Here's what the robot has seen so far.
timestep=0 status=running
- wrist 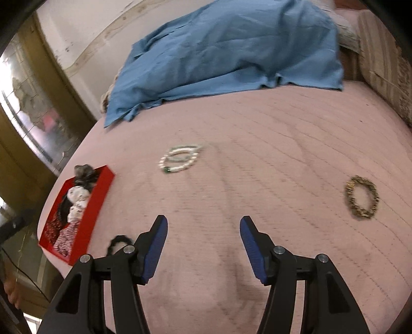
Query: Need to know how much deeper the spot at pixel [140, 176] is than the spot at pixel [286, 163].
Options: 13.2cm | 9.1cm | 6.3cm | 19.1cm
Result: 9.1cm
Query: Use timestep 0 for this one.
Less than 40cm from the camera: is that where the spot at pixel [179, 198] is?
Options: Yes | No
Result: Yes
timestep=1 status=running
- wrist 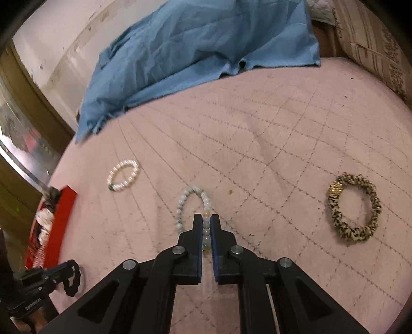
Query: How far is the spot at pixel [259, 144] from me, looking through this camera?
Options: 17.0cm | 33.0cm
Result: 17.0cm
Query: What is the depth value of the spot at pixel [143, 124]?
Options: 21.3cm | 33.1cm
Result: 33.1cm
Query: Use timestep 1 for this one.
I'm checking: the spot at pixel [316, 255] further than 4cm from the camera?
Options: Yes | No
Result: Yes
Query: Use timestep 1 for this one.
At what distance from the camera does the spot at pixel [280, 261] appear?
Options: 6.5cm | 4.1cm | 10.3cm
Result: 6.5cm
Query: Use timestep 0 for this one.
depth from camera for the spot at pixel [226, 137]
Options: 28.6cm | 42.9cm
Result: 28.6cm
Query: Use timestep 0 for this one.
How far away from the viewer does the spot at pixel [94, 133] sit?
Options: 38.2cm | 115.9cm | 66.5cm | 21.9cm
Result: 66.5cm
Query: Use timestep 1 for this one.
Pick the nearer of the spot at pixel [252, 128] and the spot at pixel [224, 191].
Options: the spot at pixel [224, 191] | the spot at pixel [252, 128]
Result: the spot at pixel [224, 191]
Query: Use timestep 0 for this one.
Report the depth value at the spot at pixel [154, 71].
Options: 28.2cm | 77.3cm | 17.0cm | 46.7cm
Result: 46.7cm
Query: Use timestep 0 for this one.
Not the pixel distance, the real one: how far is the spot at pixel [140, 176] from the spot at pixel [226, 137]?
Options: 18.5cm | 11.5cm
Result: 18.5cm
